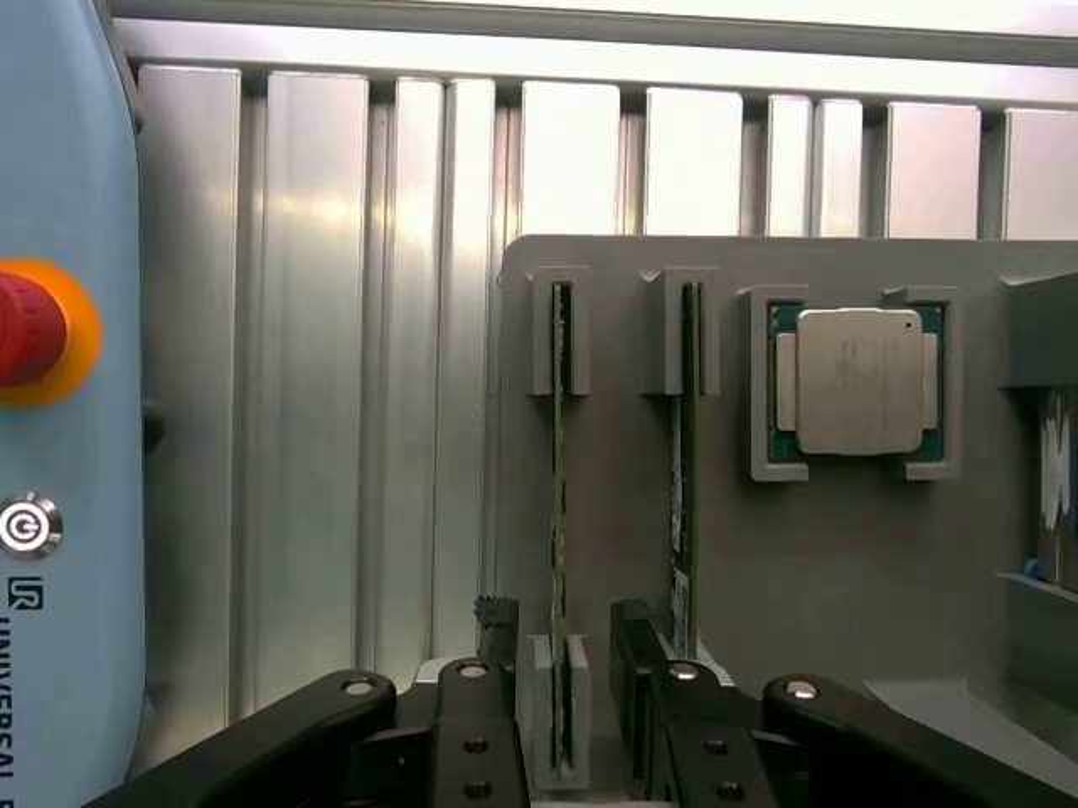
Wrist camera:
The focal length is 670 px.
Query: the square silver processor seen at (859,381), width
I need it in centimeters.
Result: 4 centimeters
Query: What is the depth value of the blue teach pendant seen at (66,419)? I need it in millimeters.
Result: 169 millimeters
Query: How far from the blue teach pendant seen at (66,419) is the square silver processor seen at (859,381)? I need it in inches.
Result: 9 inches
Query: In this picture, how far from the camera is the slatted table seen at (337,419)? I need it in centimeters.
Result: 21 centimeters
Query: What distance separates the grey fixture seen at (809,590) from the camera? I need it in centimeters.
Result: 21 centimeters
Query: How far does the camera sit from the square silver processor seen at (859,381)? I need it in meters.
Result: 0.19 meters
